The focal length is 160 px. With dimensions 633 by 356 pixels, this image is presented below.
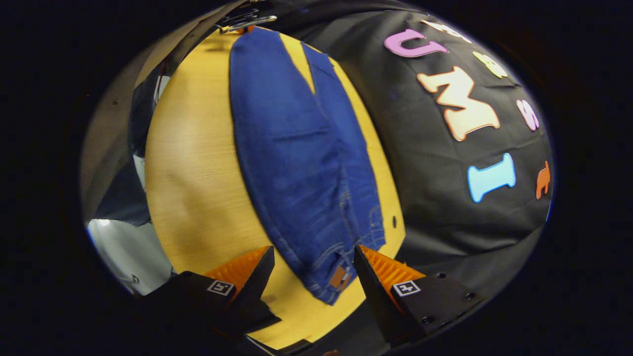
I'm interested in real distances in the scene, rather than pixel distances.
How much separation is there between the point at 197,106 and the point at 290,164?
7.43 inches

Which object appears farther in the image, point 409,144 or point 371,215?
point 409,144

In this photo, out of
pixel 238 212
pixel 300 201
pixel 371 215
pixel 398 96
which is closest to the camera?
pixel 238 212

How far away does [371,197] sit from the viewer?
0.46 meters

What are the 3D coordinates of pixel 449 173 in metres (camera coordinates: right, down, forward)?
(0.641, -0.048, 0.571)

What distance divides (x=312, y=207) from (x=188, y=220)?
0.632ft

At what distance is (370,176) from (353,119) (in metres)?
0.25

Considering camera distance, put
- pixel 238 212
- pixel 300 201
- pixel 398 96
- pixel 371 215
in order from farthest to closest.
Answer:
pixel 398 96 → pixel 371 215 → pixel 300 201 → pixel 238 212

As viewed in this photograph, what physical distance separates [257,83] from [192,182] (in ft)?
0.81

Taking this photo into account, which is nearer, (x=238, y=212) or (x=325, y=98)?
(x=238, y=212)

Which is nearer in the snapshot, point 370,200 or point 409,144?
point 370,200

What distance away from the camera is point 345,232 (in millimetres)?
309

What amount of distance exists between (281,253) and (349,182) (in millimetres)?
255

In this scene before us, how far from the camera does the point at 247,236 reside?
174mm

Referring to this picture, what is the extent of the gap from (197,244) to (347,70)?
1.20 meters

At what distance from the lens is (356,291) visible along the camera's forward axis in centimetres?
30.3

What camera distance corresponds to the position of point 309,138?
31.1cm

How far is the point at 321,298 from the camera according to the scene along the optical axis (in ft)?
0.68

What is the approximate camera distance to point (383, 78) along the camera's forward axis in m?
0.68

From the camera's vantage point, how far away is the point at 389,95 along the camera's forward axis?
69.2cm

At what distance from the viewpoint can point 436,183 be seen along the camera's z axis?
0.63m

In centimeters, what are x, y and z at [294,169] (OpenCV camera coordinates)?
(-3.7, -2.4, 26.1)

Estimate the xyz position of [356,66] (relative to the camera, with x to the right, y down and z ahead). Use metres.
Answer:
(0.255, -0.860, 0.749)
